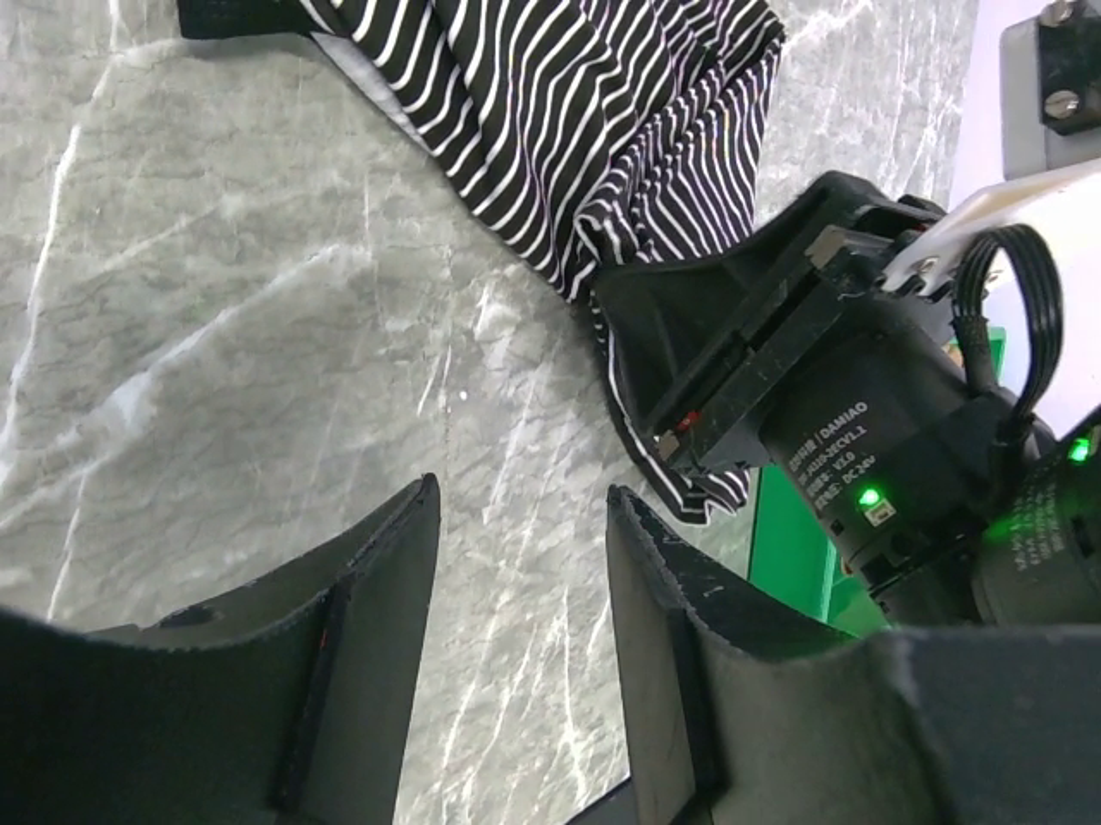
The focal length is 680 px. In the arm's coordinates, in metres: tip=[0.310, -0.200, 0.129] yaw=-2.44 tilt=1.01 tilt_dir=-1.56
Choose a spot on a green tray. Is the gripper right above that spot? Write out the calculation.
Green tray: at (793, 557)
Where the gripper would land: (290, 426)
Offset right in the image ≈ 0.322 m
Offset up in the image ≈ -0.124 m
Image right, in the arm's axes = (cos(yaw), sin(yaw)) = (cos(-2.44), sin(-2.44)) = (-0.764, -0.645)
Image up, in the arm's axes = (-sin(yaw), cos(yaw)) = (0.645, -0.764)
Move = offset right × image right + offset up × image up = 0.322 × (-0.764, -0.645) + (-0.124) × (0.645, -0.764) = (-0.326, -0.113) m
Goal = tip + move = (0.310, -0.200) + (-0.326, -0.113) = (-0.016, -0.313) m
Length of the move = √((-0.326)² + (-0.113)²) = 0.345 m
Lined up (within 0.02 m)? 0.345 ≥ 0.02, so no
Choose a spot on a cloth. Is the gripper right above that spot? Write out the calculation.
Cloth: at (594, 128)
Where the gripper would land: (290, 426)
Offset right in the image ≈ 0.127 m
Offset up in the image ≈ 0.115 m
Image right, in the arm's axes = (cos(yaw), sin(yaw)) = (cos(-2.44), sin(-2.44)) = (-0.764, -0.645)
Image up, in the arm's axes = (-sin(yaw), cos(yaw)) = (0.645, -0.764)
Move = offset right × image right + offset up × image up = 0.127 × (-0.764, -0.645) + 0.115 × (0.645, -0.764) = (-0.023, -0.170) m
Goal = tip + move = (0.310, -0.200) + (-0.023, -0.170) = (0.287, -0.370) m
Length of the move = √((-0.023)² + (-0.170)²) = 0.172 m
Lined up (within 0.02 m)? 0.172 ≥ 0.02, so no
